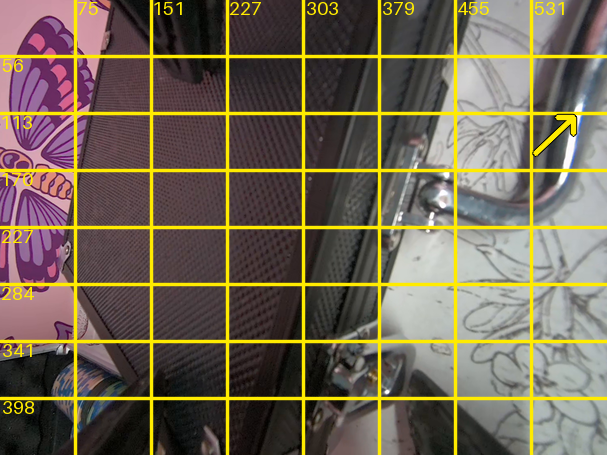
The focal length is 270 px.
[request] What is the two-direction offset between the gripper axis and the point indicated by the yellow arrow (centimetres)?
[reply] 8.5 cm to the right; 7.9 cm up
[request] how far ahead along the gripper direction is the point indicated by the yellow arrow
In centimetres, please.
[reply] Approx. 2.4 cm
